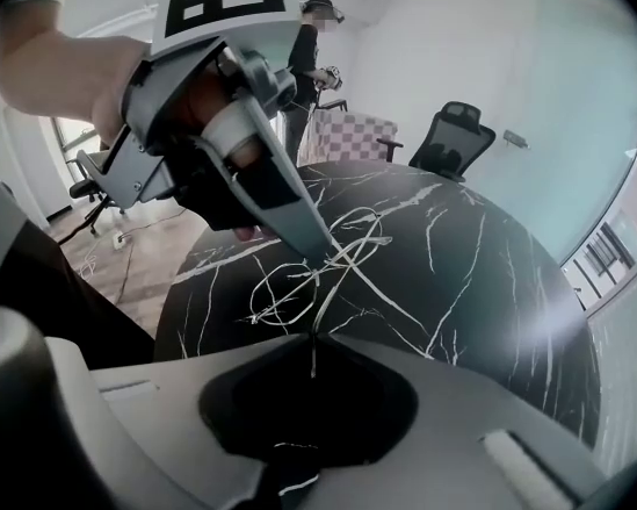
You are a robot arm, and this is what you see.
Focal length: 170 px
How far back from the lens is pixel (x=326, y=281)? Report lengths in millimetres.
Roughly 170 mm.

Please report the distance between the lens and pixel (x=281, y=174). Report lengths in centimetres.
Maybe 7.6 cm.

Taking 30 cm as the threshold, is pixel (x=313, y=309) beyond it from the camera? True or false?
false

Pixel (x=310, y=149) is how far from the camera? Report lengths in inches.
Roughly 53.8 in from the viewpoint.

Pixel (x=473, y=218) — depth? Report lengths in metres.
0.299 m, roughly.

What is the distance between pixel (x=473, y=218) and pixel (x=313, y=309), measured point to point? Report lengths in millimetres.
Around 390 mm, point to point.

